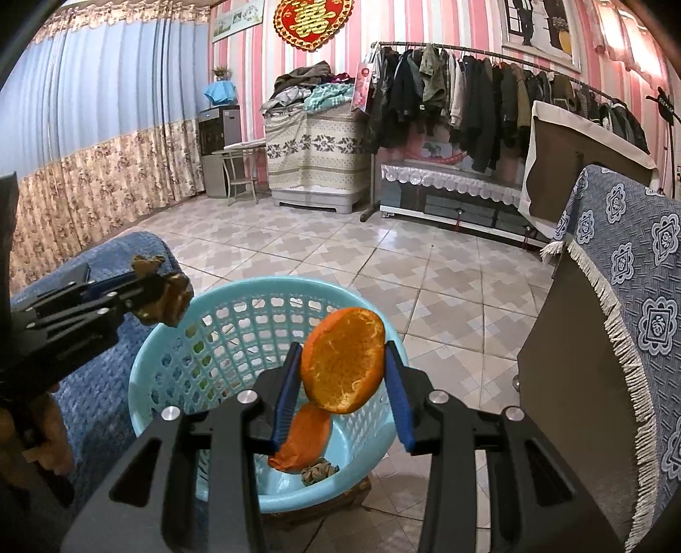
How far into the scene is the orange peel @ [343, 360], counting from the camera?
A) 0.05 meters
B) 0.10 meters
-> B) 0.10 meters
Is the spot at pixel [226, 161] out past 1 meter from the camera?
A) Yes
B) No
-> A) Yes
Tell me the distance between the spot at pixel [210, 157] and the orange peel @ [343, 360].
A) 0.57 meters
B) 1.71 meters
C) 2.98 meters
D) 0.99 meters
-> C) 2.98 meters
